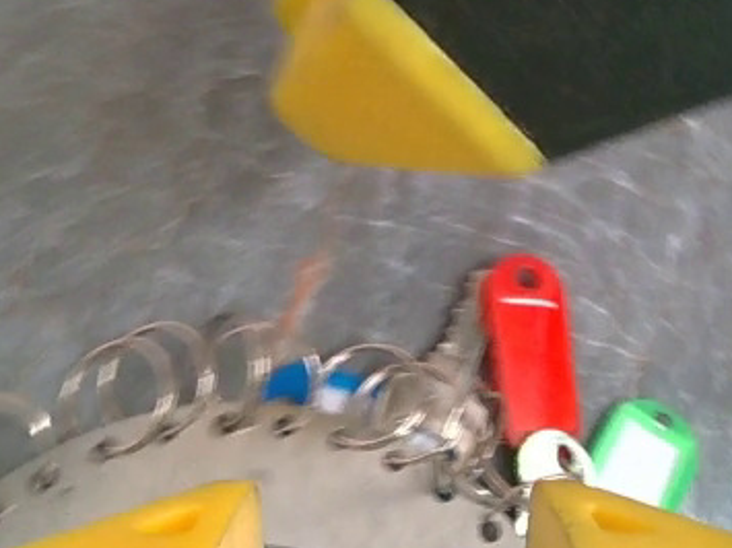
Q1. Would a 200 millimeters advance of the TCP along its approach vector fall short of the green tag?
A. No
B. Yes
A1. A.

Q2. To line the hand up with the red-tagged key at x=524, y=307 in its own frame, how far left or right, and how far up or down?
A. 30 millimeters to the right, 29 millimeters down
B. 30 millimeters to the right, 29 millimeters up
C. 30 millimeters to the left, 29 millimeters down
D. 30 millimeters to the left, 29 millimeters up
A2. A.

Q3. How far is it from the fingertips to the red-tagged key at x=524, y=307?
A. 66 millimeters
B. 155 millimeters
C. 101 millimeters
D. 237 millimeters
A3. C.

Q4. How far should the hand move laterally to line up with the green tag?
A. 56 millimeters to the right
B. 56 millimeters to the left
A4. A.

